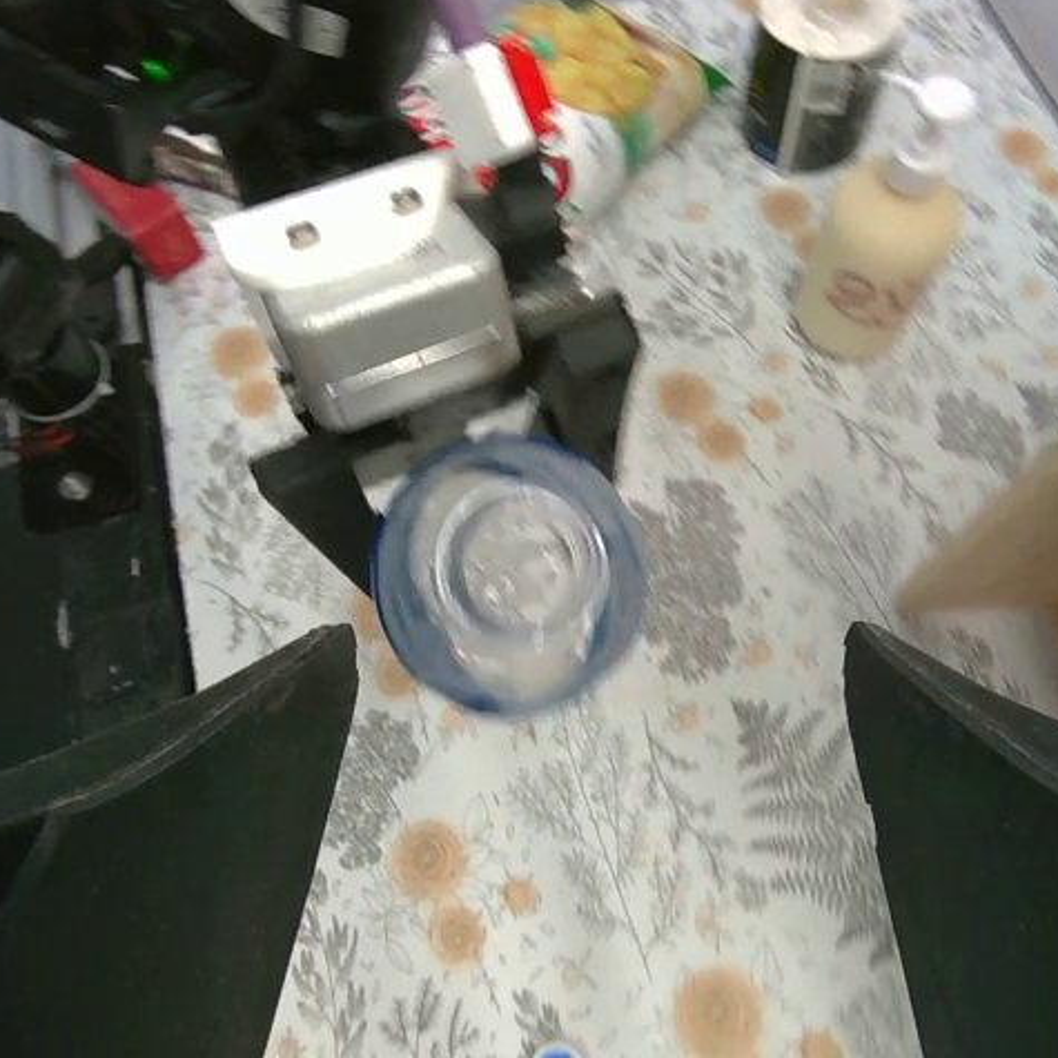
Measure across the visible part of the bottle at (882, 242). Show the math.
Real span ≈ 18.6 cm
Edges: (828, 353), (960, 83)
Span in pixels = sqrt((960 - 828)^2 + (353 - 83)^2) = 301 px
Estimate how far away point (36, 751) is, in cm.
49.3
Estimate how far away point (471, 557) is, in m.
0.156
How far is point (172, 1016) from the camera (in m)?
0.087
